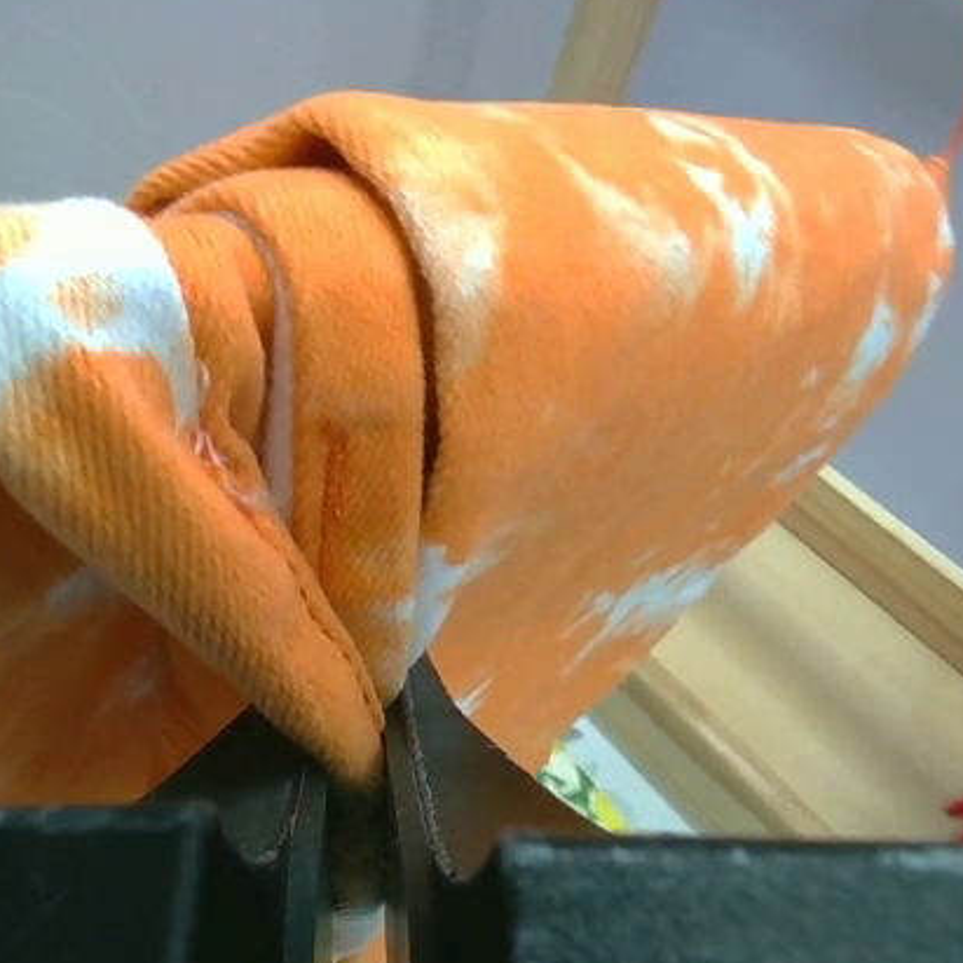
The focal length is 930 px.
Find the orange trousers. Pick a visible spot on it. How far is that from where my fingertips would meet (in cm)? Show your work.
Where the fingertips would meet: at (359, 655), depth ≈ 14.9 cm
Orange trousers: at (537, 366), depth ≈ 10.6 cm
Forward = object depth - fingertip depth = 10.6 - 14.9 = -4.3 cm
Right of the fingertips ≈ 2.1 cm
Down from the fingertips ≈ -3.8 cm
Total distance = √(forward² + right² + down²) = √((-4.3)² + 2.1² + (-3.8)²) = 6.1 cm
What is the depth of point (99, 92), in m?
0.42
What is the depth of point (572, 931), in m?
0.03
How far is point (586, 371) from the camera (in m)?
0.11
